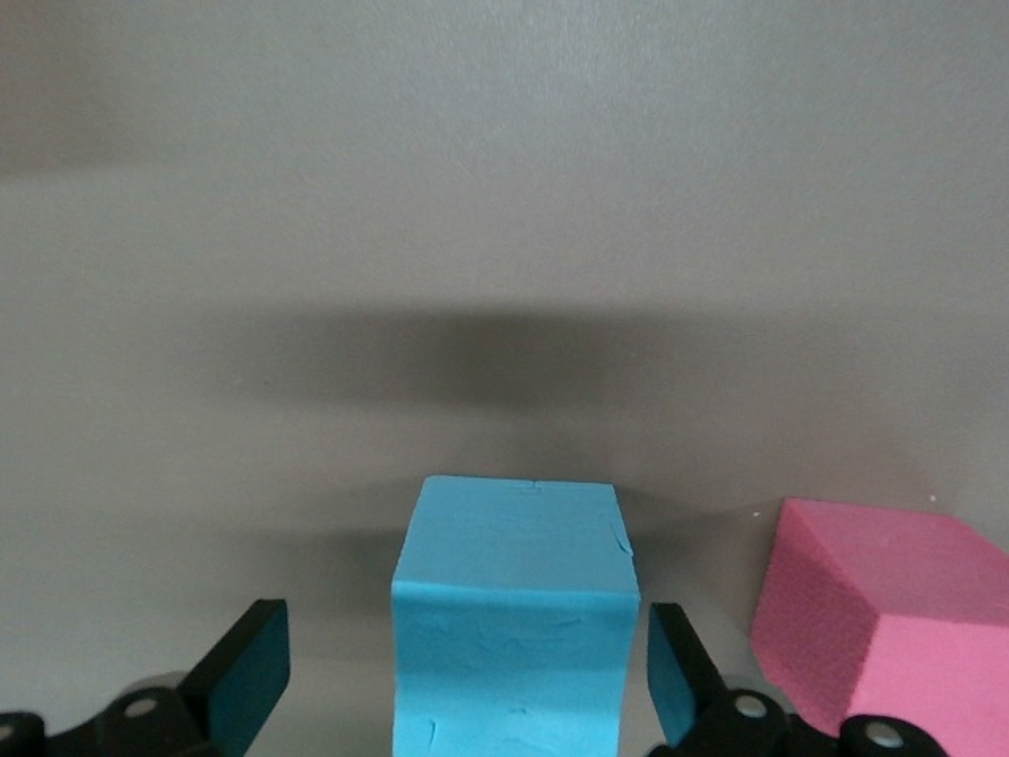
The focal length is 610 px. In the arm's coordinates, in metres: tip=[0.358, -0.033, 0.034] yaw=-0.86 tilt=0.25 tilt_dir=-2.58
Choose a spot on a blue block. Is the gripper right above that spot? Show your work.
Blue block: at (517, 615)
Where the gripper would land: (471, 616)
Gap right in the picture ≈ 0.013 m
Gap up in the picture ≈ 0.012 m
Picture right, in the arm's axes = (cos(yaw), sin(yaw)) = (cos(-0.86), sin(-0.86)) = (0.652, -0.758)
Picture up, in the arm's axes = (-sin(yaw), cos(yaw)) = (0.758, 0.652)
Move = gap right × picture right + gap up × picture up = 0.013 × (0.652, -0.758) + 0.012 × (0.758, 0.652) = (0.018, -0.002) m
Target = tip + move = (0.358, -0.033) + (0.018, -0.002) = (0.376, -0.035) m
Distance to move = √(0.018² + (-0.002)²) = 0.018 m
Lined up (within 0.02 m)? 0.018 < 0.02, so yes
